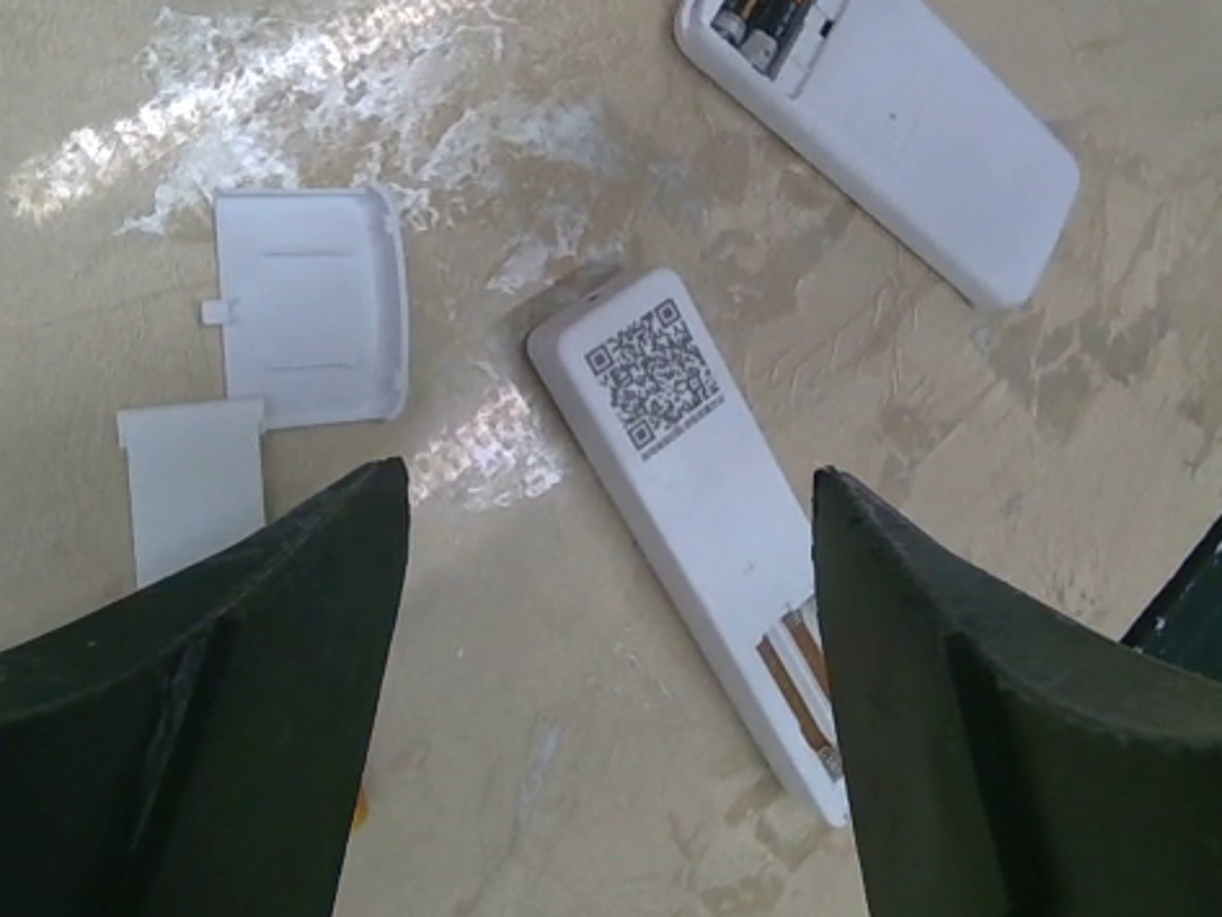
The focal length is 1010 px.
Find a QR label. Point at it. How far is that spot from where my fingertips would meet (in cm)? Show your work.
Where the fingertips would meet: at (606, 492), depth ≈ 14.8 cm
QR label: at (654, 370), depth ≈ 22.6 cm
Ahead = object depth - fingertip depth = 22.6 - 14.8 = 7.8 cm
Right of the fingertips ≈ 0.6 cm
Down from the fingertips ≈ -1.4 cm
Total distance = √(ahead² + right² + down²) = √(7.8² + 0.6² + (-1.4)²) = 7.9 cm
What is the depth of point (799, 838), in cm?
27.3
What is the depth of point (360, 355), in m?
0.212
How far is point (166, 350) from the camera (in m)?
0.197
